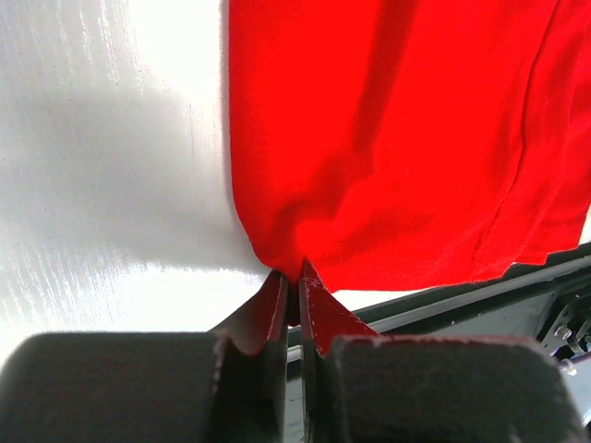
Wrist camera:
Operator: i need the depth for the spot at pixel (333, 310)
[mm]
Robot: Somewhere near 92 mm.
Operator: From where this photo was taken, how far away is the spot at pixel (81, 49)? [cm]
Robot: Estimated at 8.7 cm.
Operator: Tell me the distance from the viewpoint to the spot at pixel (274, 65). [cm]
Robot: Maybe 10.4 cm.
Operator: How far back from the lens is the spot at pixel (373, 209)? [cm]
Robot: It's 14.5 cm away.
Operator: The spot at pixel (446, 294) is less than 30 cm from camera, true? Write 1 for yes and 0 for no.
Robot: 1
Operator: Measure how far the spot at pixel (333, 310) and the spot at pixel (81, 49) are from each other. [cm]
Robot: Best guess: 8.9 cm.
